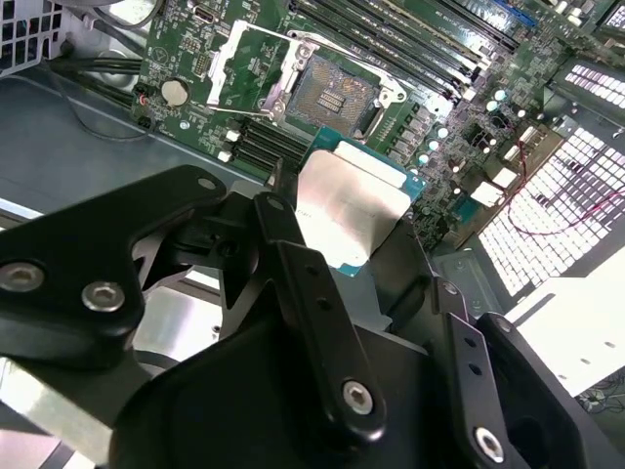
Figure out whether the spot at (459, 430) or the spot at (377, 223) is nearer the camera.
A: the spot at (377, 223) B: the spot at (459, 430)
B: the spot at (459, 430)
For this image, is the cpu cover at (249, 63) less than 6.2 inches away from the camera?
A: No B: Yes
A: No
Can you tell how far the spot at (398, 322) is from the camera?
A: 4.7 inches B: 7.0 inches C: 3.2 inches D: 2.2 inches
A: 4.7 inches
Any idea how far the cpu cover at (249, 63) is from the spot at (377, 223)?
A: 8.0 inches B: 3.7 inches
A: 8.0 inches
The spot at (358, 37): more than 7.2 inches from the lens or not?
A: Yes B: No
A: Yes
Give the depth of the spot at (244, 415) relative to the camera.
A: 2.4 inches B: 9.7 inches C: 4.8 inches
A: 2.4 inches
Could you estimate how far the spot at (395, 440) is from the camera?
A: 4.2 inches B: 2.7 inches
B: 2.7 inches
